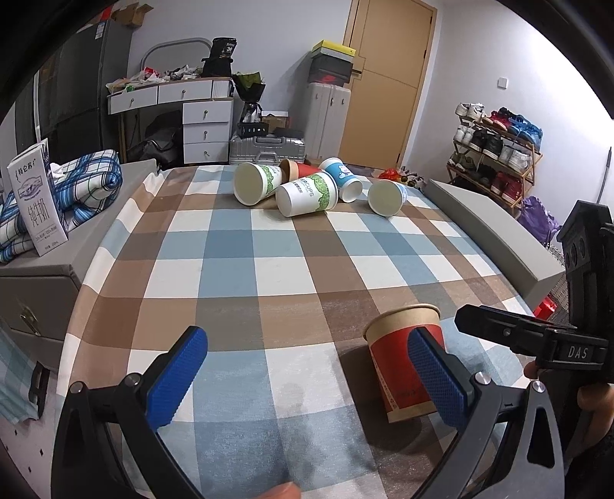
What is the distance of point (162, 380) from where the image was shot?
64 millimetres

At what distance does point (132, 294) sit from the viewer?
20.1 cm

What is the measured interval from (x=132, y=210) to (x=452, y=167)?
183.6 cm

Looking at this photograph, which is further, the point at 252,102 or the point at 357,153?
the point at 357,153

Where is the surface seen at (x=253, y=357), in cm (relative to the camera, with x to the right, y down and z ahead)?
(-4.5, 8.0, 18.3)

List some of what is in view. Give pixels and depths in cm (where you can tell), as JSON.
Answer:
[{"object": "grey padded bench", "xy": [495, 234], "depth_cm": 38.9}, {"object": "milk carton", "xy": [35, 204]}, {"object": "green-printed cup", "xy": [305, 194], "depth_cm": 34.1}, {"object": "plaid cloth", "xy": [88, 180]}, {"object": "checked tablecloth", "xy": [284, 269], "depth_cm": 27.5}]

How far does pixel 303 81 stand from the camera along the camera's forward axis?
61.85 inches

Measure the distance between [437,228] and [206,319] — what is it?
1.513 ft

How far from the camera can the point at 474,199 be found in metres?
0.564

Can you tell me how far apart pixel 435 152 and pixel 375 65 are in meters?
1.016

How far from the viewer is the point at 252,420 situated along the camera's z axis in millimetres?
141

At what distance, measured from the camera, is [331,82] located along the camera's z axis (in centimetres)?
134.2

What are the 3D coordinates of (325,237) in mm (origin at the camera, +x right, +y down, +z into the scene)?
(27, -36, 340)

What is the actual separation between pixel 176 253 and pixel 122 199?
15.0 cm

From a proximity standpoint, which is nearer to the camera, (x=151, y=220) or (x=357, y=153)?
(x=151, y=220)

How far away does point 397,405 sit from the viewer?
0.134m

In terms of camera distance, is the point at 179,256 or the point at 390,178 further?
the point at 390,178

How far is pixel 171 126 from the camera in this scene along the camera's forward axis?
139.1cm
